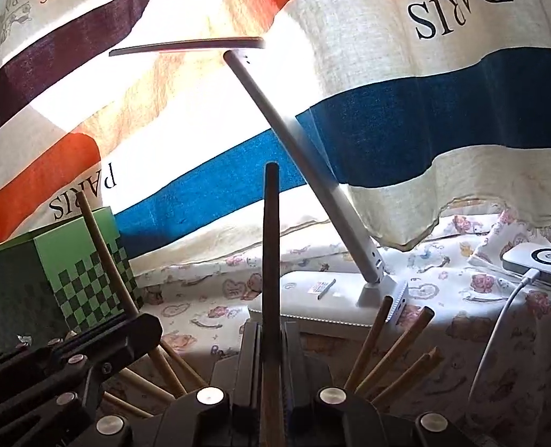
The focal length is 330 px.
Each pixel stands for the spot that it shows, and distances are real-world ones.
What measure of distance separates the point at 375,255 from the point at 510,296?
0.407 ft

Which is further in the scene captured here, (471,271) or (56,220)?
(56,220)

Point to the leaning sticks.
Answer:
(398, 350)

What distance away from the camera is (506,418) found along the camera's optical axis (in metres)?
0.231

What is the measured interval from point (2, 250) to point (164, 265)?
19.4cm

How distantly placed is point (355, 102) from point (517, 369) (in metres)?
0.276

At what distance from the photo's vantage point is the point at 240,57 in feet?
0.803

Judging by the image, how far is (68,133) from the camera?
0.341m

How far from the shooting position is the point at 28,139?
30.4 centimetres

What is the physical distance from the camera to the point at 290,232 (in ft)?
1.137

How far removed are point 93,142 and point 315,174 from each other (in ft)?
1.018

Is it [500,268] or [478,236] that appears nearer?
[500,268]

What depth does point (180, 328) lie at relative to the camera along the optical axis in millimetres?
308

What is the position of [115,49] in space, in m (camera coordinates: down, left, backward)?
(-0.215, 0.192, -0.324)

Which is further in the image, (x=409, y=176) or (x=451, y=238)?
(x=451, y=238)

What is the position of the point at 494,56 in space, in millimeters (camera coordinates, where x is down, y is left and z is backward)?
(-112, -142, -158)

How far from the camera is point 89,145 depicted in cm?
37.6

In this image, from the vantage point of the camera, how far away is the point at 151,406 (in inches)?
11.18
